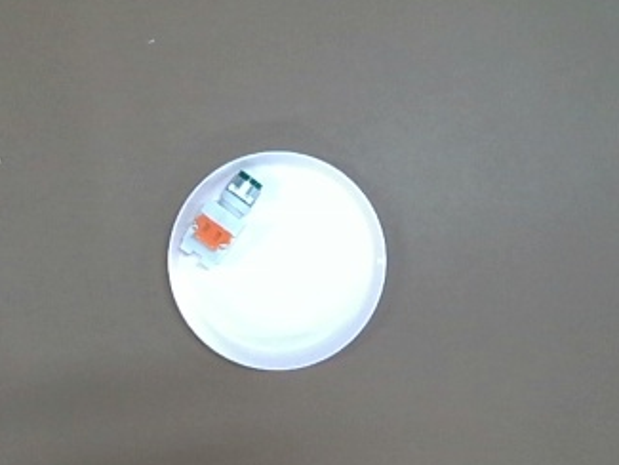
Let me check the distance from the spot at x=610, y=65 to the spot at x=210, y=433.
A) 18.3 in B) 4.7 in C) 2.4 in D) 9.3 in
A) 18.3 in
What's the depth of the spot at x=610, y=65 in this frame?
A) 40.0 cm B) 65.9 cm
B) 65.9 cm
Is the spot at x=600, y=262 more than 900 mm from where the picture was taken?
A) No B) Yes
A) No
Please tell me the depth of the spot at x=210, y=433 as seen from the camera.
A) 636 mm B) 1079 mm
A) 636 mm
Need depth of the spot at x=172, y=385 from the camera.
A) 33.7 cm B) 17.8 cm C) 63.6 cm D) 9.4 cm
C) 63.6 cm
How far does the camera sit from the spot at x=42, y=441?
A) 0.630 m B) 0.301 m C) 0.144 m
A) 0.630 m
